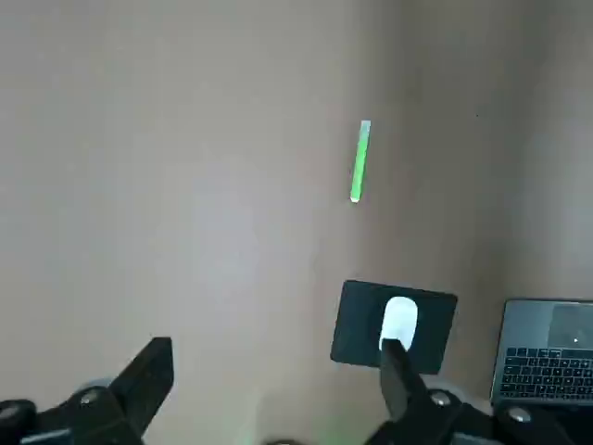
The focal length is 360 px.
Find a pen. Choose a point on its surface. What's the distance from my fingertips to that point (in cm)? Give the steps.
Where the fingertips would meet: pixel (279, 344), depth ≈ 15.6 cm
Pen: pixel (359, 161), depth ≈ 58.8 cm
Ahead = object depth − fingertip depth = 58.8 − 15.6 = 43.2 cm
Right of the fingertips ≈ 10.8 cm
Down from the fingertips ≈ -15.8 cm
Distance = √(ahead² + right² + down²) = √(43.2² + 10.8² + (-15.8)²) = 47.2 cm
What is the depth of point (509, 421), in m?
0.09
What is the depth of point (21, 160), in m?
0.61
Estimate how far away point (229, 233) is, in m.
0.63
